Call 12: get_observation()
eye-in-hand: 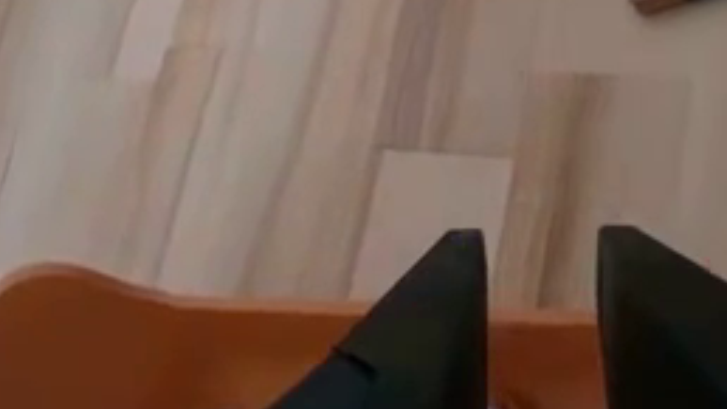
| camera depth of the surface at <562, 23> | 25.0 cm |
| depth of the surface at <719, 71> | 22.4 cm |
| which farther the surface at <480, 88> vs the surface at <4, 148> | the surface at <4, 148> |
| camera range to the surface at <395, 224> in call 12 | 26.1 cm |
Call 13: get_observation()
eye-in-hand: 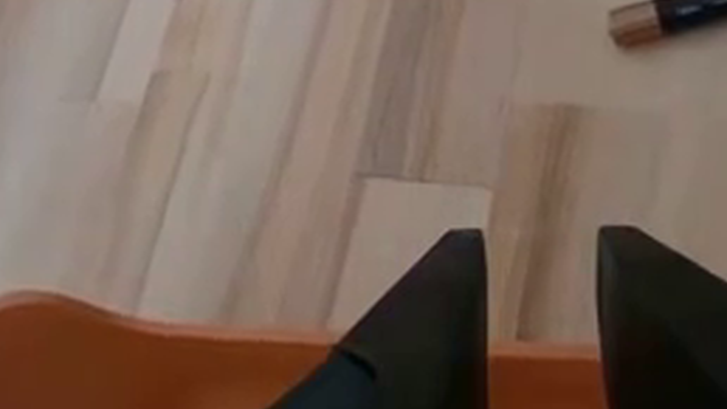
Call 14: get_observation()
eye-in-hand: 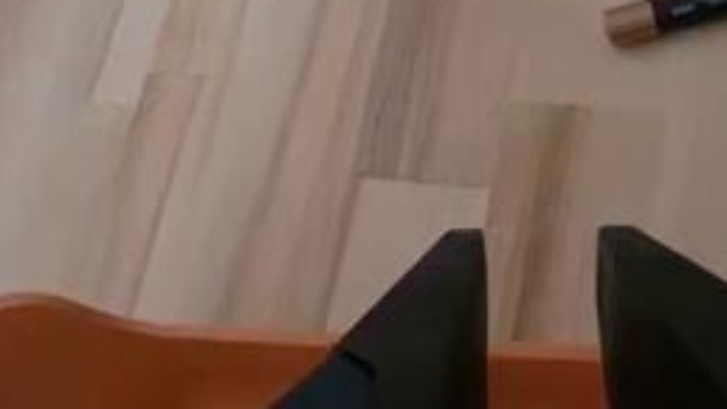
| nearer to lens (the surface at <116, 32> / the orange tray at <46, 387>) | the orange tray at <46, 387> |
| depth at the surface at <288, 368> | 22.8 cm |
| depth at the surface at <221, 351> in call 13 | 22.6 cm |
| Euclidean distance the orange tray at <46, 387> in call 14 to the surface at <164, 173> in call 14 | 9.6 cm |
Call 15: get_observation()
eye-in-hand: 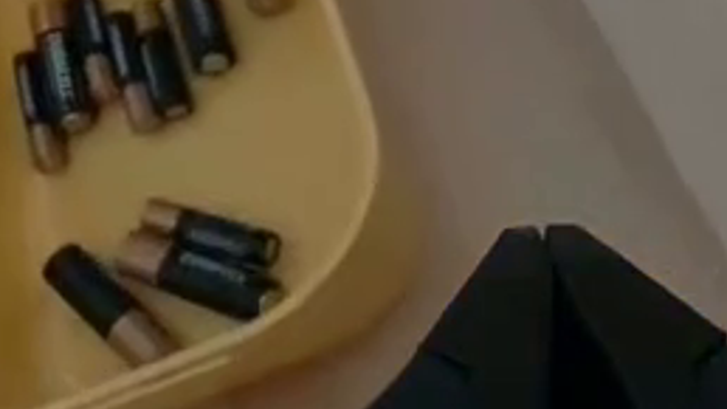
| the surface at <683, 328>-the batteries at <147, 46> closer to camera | the surface at <683, 328> |
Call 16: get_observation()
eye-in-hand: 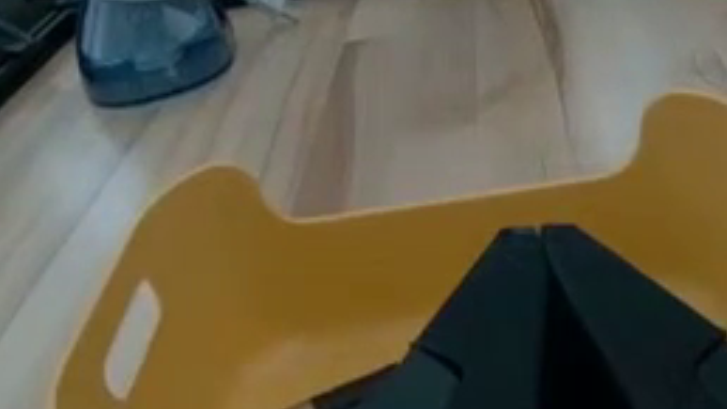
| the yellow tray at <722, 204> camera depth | 29.4 cm |
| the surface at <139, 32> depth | 61.7 cm |
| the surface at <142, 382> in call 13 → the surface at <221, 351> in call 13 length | 3.0 cm |
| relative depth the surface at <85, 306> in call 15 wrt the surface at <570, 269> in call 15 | 18.5 cm |
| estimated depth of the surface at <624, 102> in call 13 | 23.8 cm |
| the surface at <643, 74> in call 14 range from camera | 23.7 cm |
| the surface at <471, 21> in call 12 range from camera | 26.5 cm |
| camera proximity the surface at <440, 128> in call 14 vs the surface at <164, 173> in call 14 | the surface at <440, 128> in call 14 |
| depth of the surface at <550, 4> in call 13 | 25.7 cm |
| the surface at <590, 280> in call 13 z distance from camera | 23.1 cm |
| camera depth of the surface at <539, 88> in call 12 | 24.8 cm |
